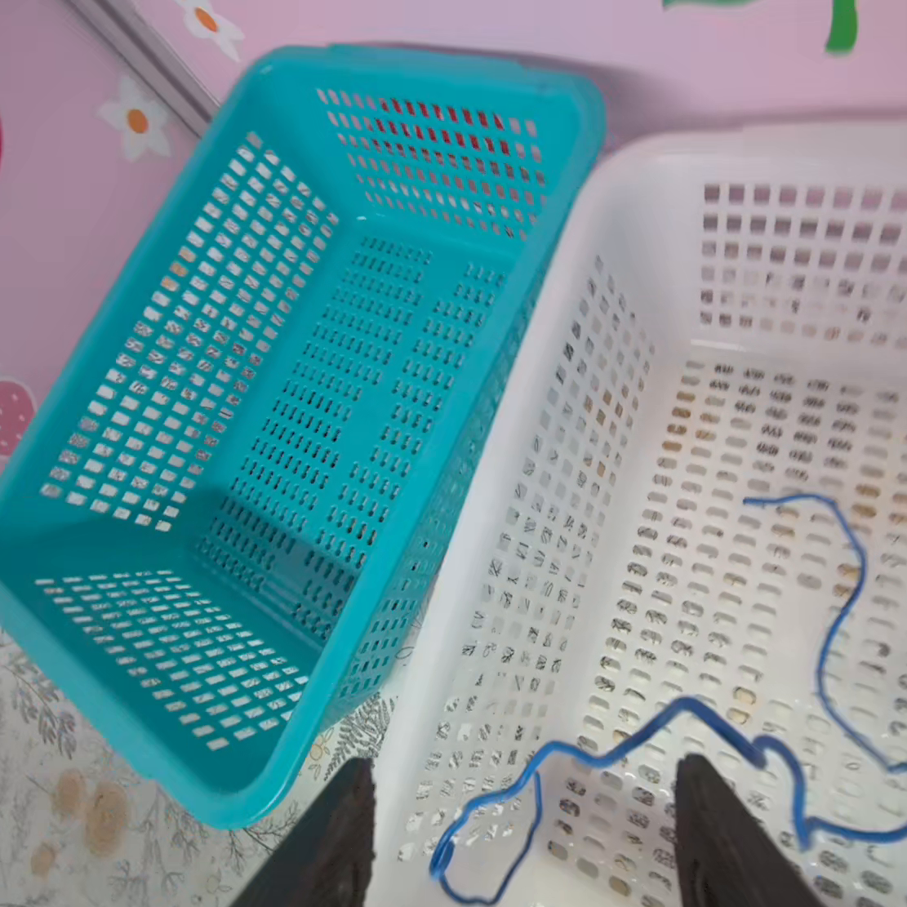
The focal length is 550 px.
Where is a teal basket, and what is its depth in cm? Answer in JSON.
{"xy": [220, 515], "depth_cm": 39.2}
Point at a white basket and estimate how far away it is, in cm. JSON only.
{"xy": [863, 314], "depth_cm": 25.9}
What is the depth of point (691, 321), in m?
0.302
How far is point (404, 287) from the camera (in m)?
0.397
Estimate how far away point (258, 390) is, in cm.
40.6
